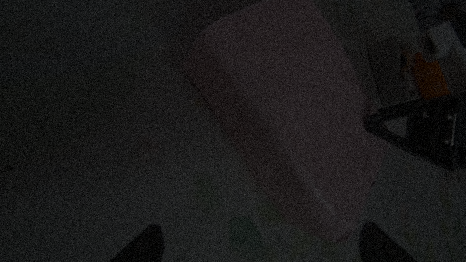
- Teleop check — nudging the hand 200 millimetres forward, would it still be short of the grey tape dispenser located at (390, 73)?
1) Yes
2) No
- 1
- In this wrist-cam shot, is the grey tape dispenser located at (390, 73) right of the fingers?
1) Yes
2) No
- 1
